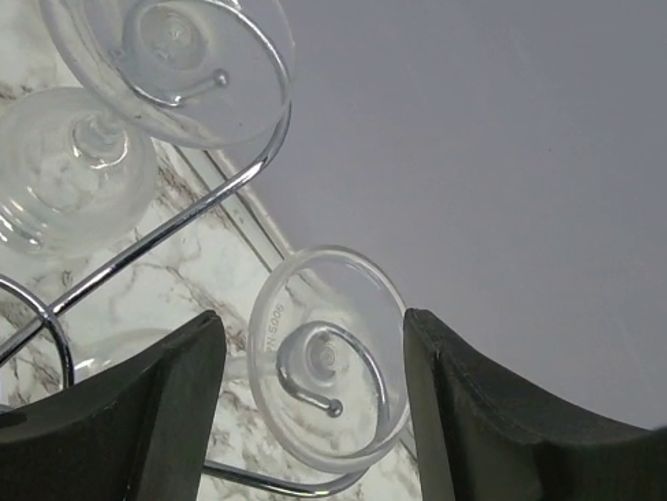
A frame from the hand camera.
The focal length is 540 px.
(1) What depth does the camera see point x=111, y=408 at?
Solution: 8.0 centimeters
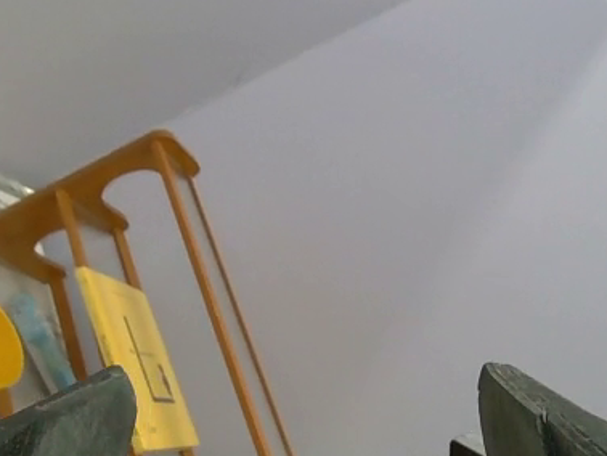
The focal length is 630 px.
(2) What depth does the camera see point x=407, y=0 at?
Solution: 101.4 centimeters
